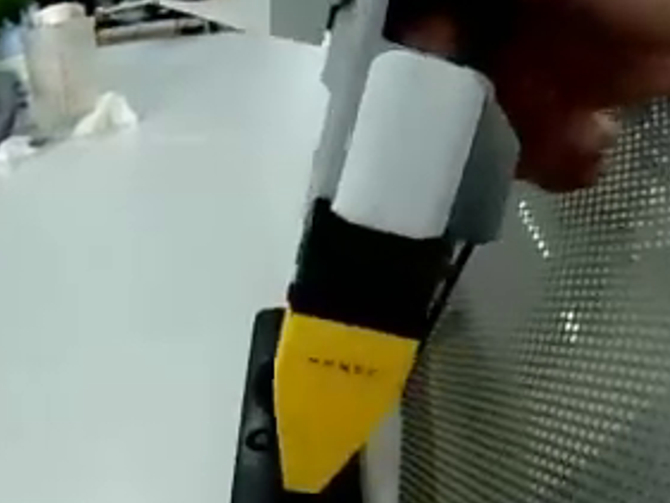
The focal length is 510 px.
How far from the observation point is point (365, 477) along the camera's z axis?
144 millimetres

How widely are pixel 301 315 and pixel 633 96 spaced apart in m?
0.099

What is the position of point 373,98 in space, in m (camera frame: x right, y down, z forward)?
(0.006, -0.024, 0.077)

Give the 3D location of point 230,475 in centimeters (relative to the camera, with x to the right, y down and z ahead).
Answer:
(-3.3, 6.9, 14.4)

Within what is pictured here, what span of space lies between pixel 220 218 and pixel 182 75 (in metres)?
0.543

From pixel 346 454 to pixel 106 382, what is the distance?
12.2 cm

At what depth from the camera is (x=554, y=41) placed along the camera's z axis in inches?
3.98

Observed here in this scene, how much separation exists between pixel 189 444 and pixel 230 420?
0.017 meters

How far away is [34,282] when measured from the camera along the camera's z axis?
237 millimetres

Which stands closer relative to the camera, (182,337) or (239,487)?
(239,487)

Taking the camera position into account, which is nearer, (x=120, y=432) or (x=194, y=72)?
(x=120, y=432)

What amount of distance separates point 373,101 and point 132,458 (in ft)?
0.445

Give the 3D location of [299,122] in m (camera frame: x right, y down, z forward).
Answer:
(-0.033, -0.124, 0.473)

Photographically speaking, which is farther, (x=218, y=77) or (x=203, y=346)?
(x=218, y=77)

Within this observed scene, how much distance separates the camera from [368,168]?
0.080 meters

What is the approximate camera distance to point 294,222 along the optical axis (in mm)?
291

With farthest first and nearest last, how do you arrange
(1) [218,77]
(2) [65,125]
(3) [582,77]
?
(1) [218,77] → (2) [65,125] → (3) [582,77]

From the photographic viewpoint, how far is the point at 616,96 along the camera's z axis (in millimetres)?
109

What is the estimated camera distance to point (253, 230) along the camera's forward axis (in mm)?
283

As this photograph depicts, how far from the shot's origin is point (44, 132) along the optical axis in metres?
0.486

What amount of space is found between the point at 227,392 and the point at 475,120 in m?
0.136

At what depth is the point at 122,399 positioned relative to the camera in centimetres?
17.0

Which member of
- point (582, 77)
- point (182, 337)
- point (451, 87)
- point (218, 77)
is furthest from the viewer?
point (218, 77)
